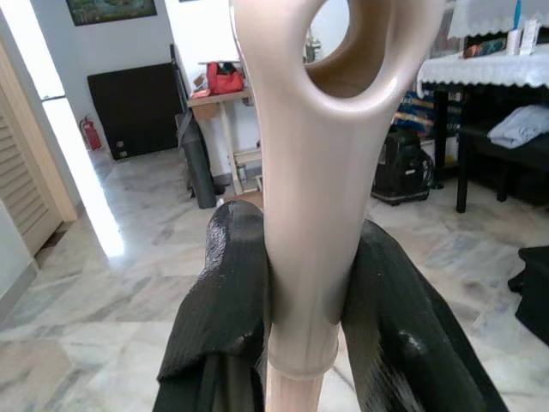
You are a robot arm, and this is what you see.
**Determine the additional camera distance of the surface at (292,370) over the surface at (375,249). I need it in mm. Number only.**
34

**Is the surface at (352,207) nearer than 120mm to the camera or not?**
yes

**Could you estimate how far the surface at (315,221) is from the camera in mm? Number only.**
66

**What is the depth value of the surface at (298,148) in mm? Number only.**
59

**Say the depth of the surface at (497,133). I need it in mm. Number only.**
1342

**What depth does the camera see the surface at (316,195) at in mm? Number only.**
63

